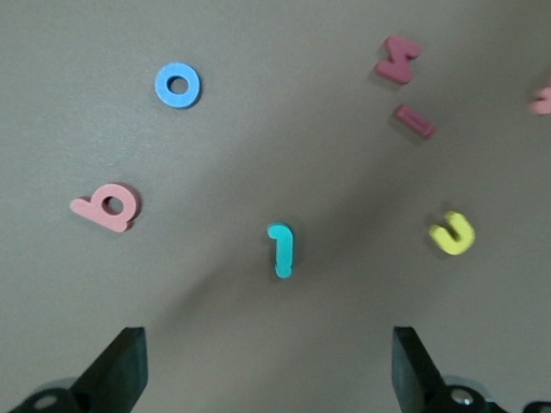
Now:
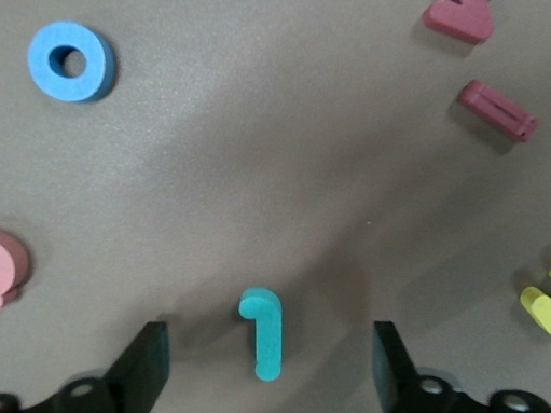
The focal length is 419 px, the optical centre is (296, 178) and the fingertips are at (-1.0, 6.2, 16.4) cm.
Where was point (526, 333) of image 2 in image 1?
[433, 253]
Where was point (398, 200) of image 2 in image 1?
[359, 171]
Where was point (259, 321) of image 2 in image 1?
[279, 241]
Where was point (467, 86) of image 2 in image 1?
[398, 107]
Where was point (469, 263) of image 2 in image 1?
[399, 210]
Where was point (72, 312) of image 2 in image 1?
[167, 235]
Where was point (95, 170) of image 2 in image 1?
[184, 149]
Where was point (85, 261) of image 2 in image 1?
[175, 204]
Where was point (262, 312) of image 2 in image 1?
[281, 235]
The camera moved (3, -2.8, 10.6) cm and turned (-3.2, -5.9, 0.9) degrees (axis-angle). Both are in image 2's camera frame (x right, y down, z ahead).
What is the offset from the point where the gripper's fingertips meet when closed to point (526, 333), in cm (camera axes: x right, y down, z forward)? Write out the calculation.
Same point in image 1: (433, 253)
Lens distortion: small
With the camera's turn undone = (433, 253) rotated by (3.2, 5.9, -0.9) degrees = (482, 229)
Parallax in y = 229 - 333 = -104 px
Pixels from centre = 229 - 178 = 51 px
Depth = (focal length × move down - pixels from centre × move ahead) / parallax = (419 × (-2.8) - 51 × 10.6) / (-104) = (-1173.2 - 540.6) / (-104) = -1713.8 / (-104) = 16.5 cm
Right of the camera ≈ 9.2 cm
Down from the camera ≈ 6.2 cm
Offset = (right, down, depth) - fingertips = (9.2, 6.2, 16.5) - (-1.0, 6.2, 16.4) = (10.2, 0.0, 0.1) cm
Between the fingers? no
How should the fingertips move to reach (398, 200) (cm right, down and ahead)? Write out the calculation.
Same point in image 1: (359, 171)
Lens distortion: small
With the camera's turn undone = (359, 171) rotated by (3.2, 5.9, -0.9) degrees = (404, 146)
Parallax in y = 146 - 200 = -54 px
Pixels from centre = 146 - 178 = -32 px
Depth = (focal length × move down - pixels from centre × move ahead) / parallax = (419 × (-2.8) - (-32) × 10.6) / (-54) = (-1173.2 - (-339.2)) / (-54) = -834 / (-54) = 15.4 cm
Right of the camera = (x - centre x) × depth / focal length = (398 - 296) × 15.4 / 419 = 3.7 cm
Down from the camera = (y - centre y) × depth / focal length = (200 - 178) × 15.4 / 419 = 0.8 cm
Offset = (right, down, depth) - fingertips = (3.7, 0.8, 15.4) - (-1.0, 6.2, 16.4) = (4.7, -5.4, -1.0) cm
Between the fingers? no
